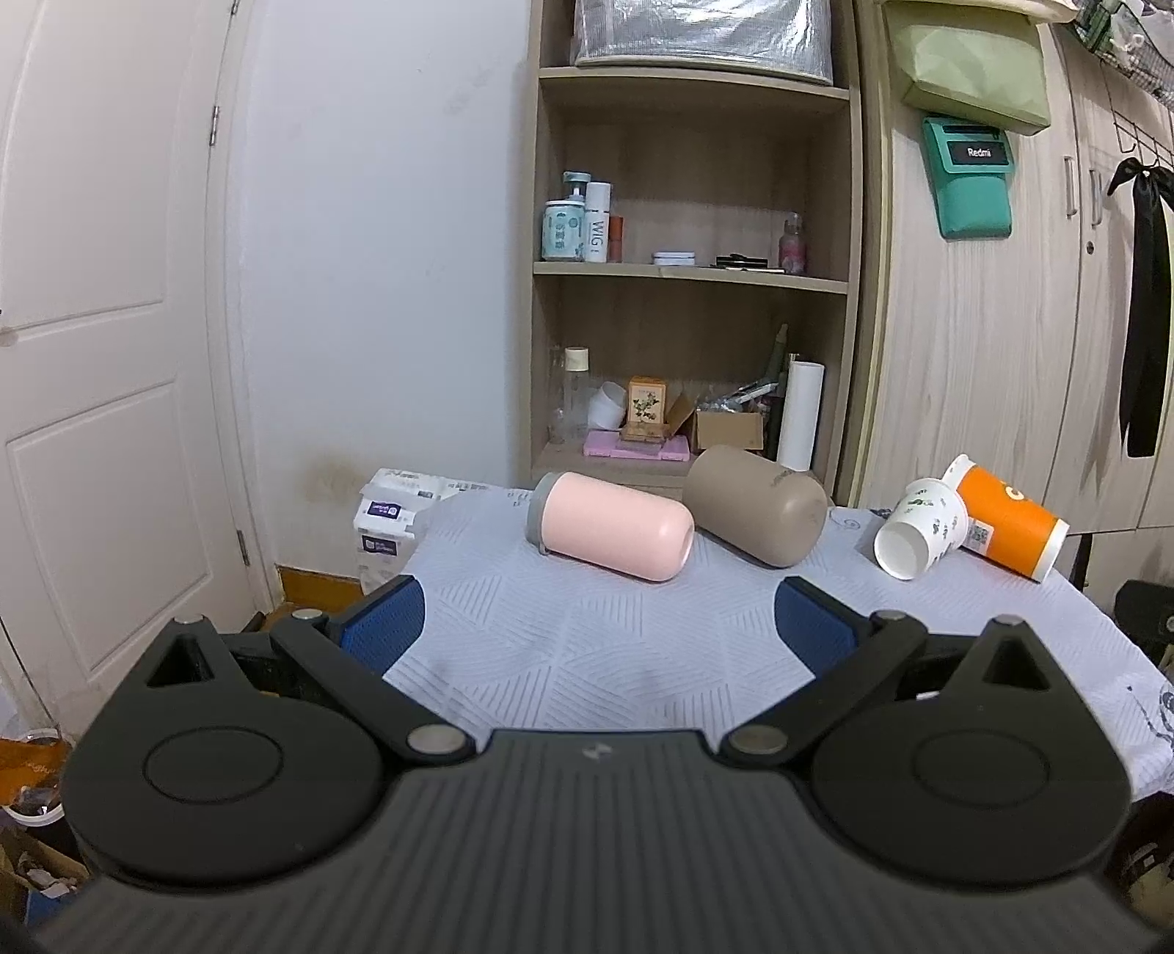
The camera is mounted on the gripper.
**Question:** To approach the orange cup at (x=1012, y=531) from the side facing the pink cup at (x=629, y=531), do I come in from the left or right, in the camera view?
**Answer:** left

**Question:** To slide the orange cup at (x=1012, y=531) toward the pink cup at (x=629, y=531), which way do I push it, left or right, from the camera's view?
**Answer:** left

